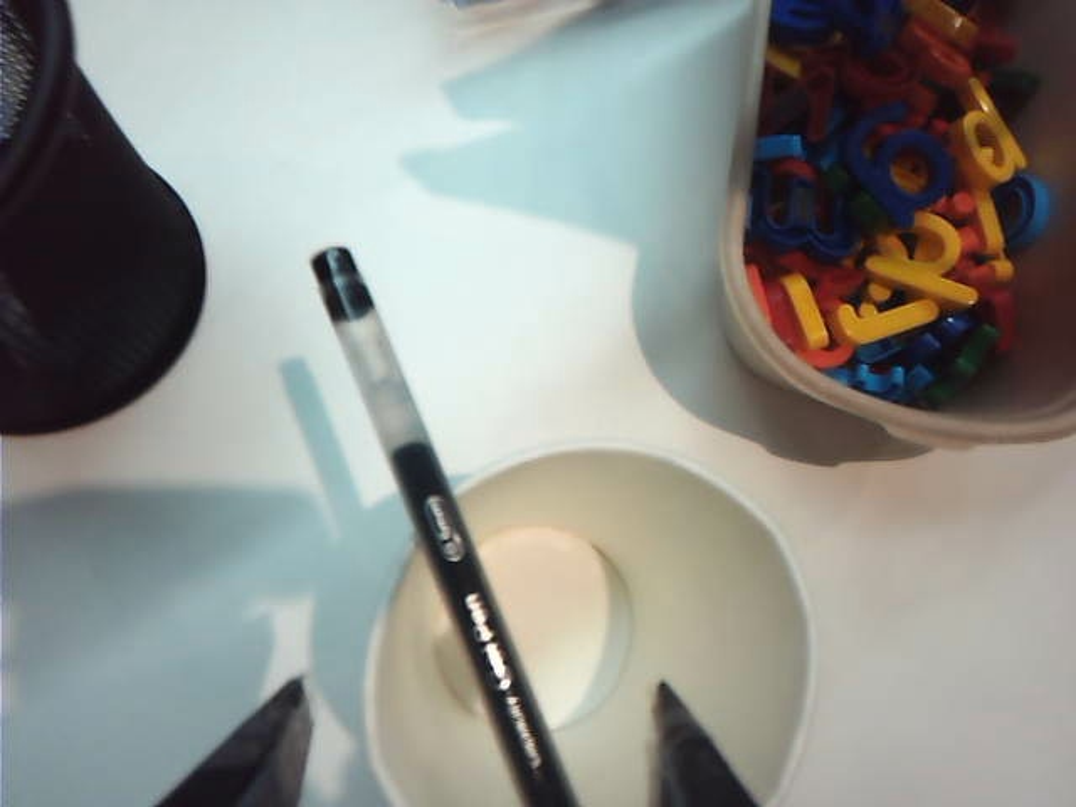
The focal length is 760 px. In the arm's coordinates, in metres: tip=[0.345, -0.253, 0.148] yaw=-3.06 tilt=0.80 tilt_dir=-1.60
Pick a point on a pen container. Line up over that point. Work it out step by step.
Pen container: pixel (103, 264)
Spot straight below the gripper: (475, 700)
Offset right in the image ≈ -0.084 m
Offset up in the image ≈ 0.083 m
Image right, in the arm's axes = (cos(yaw), sin(yaw)) = (cos(-3.06), sin(-3.06)) = (-0.997, -0.082)
Image up, in the arm's axes = (-sin(yaw), cos(yaw)) = (0.082, -0.997)
Move = offset right · image right + offset up · image up = -0.084 · (-0.997, -0.082) + 0.083 · (0.082, -0.997) = (0.091, -0.076) m
Goal = tip + move = (0.345, -0.253) + (0.091, -0.076) = (0.436, -0.329) m
Length of the move = √(0.091² + (-0.076)²) = 0.119 m
Already lined up (within 0.02 m)? 0.119 ≥ 0.02, so no
